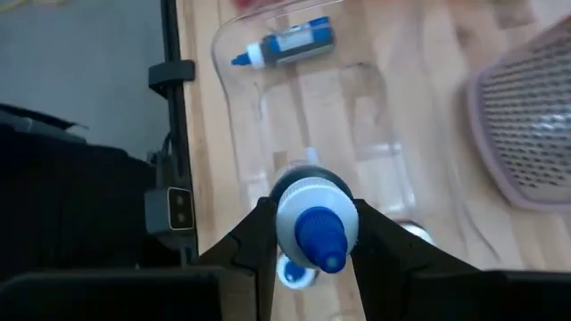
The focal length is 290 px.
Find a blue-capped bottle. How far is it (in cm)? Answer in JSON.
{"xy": [306, 41], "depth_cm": 30.8}
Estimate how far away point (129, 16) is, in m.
1.48
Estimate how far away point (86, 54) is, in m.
1.47
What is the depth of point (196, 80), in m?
0.36
